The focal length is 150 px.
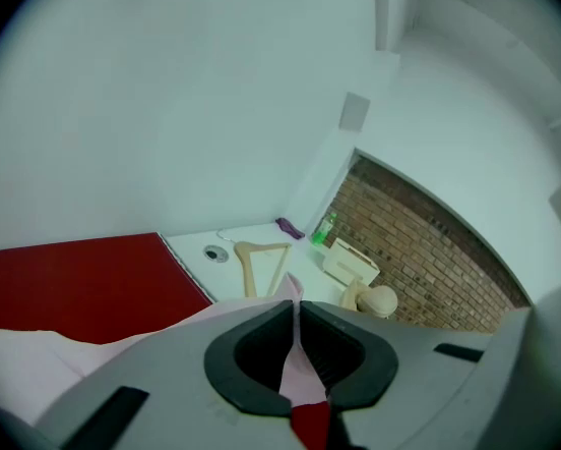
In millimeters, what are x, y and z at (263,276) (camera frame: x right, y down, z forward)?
(-45, 134, 391)

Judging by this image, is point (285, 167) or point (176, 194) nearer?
point (176, 194)

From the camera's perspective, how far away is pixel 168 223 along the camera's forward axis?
13.61 inches

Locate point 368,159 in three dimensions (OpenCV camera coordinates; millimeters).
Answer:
(631, -483, 972)

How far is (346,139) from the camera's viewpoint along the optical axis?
0.839 meters

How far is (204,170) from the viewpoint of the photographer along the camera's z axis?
35.9 cm

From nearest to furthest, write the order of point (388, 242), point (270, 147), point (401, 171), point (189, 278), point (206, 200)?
point (189, 278) → point (206, 200) → point (270, 147) → point (401, 171) → point (388, 242)

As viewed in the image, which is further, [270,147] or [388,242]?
[388,242]

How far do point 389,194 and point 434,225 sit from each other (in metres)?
0.405

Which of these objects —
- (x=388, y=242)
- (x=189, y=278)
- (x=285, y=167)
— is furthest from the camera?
(x=388, y=242)

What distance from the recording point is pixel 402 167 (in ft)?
2.534

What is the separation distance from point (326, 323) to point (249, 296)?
0.863 feet

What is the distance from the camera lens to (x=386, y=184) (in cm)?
93.3

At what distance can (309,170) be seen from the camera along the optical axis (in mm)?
916

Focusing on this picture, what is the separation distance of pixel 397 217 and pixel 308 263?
80.4 centimetres

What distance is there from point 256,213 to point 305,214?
1.255ft

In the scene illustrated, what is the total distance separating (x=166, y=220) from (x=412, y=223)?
1.313 m

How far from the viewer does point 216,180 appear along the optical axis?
0.411m

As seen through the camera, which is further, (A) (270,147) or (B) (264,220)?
(B) (264,220)

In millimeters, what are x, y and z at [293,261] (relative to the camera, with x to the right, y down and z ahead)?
(46, 132, 551)

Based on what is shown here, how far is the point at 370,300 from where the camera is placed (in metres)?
0.298

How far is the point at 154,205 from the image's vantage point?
294 mm

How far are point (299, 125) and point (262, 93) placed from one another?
0.258 metres
